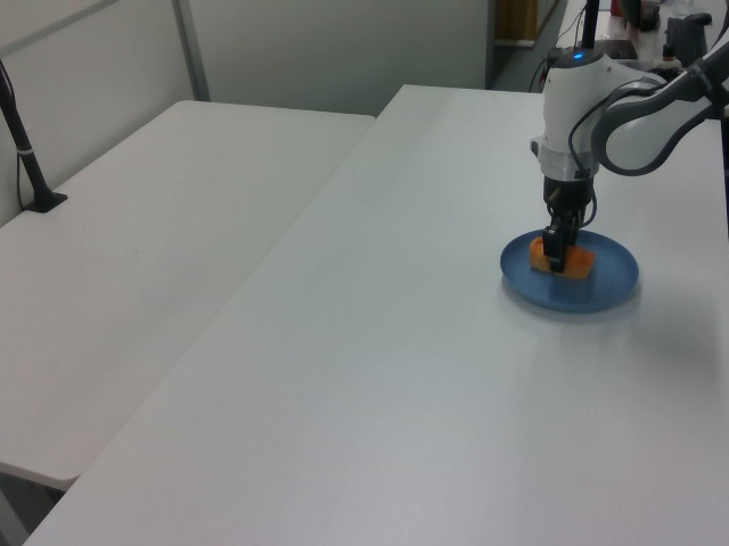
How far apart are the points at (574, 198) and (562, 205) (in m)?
0.02
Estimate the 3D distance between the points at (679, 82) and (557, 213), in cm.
29.0
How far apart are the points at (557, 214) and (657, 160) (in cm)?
21.2
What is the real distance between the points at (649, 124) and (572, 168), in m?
0.17
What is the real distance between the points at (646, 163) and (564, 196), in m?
0.18
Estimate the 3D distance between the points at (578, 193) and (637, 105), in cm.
20.2
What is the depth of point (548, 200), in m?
1.10
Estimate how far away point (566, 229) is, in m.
1.12
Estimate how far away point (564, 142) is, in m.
1.02
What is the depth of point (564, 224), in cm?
110.1
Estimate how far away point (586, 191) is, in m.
1.07
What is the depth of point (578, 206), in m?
1.08
